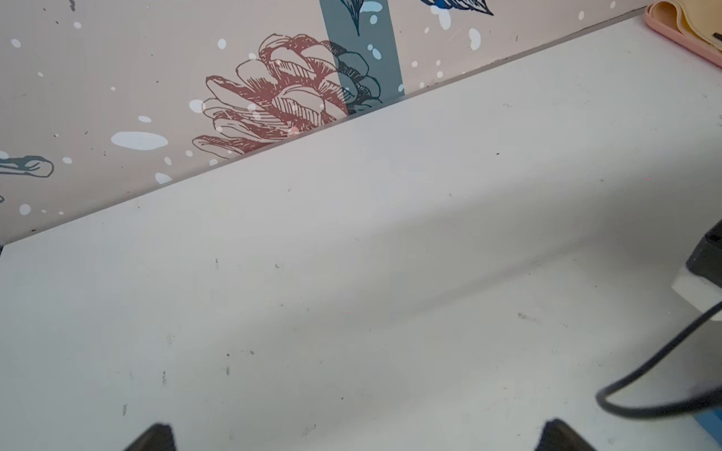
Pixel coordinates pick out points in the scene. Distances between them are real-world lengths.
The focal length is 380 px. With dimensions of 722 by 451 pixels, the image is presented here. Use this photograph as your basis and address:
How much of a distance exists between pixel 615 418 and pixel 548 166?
230 millimetres

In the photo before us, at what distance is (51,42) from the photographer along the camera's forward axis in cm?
40.0

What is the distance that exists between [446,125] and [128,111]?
1.310 feet

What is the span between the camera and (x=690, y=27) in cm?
46.4

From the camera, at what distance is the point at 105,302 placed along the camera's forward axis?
1.338 ft

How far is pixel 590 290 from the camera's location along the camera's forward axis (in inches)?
12.72

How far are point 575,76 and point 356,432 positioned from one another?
0.459 metres

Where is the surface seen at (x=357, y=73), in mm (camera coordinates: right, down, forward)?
(-6, -196, 519)

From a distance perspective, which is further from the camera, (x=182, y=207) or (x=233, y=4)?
(x=182, y=207)

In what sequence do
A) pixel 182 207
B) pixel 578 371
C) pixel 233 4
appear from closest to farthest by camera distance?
pixel 578 371, pixel 233 4, pixel 182 207

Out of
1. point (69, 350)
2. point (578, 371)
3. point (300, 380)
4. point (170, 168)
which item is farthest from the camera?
point (170, 168)

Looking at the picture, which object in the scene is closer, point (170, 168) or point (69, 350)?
point (69, 350)

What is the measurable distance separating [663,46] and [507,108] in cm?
21.1

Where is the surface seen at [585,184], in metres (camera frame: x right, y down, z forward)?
(0.224, -0.039, 0.384)

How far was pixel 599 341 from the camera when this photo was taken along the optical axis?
0.299 meters

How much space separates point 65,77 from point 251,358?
1.226ft

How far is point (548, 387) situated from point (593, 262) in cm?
11.5

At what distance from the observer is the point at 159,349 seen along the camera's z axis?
0.363 m

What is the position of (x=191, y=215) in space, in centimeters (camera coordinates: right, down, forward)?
(-20.9, -1.2, 45.9)

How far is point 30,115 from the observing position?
1.437 ft

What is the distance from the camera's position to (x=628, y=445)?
0.851 ft

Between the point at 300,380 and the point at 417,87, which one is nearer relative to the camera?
the point at 300,380

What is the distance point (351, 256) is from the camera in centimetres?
38.5
